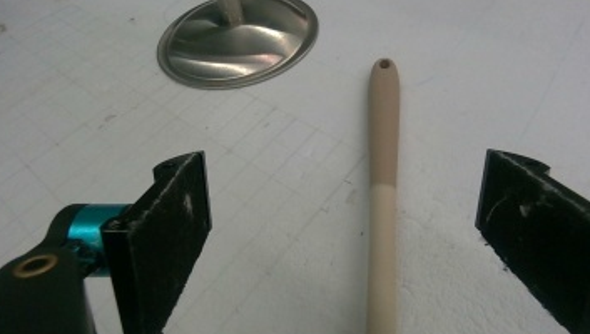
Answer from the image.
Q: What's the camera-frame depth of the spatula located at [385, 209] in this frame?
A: About 18.7 centimeters.
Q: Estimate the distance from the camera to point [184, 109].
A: About 28.0 centimeters.
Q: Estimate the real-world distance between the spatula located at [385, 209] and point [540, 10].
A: About 24.8 centimeters.
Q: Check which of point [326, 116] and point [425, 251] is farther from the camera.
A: Point [326, 116].
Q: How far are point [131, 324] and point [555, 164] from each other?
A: About 23.4 centimeters.
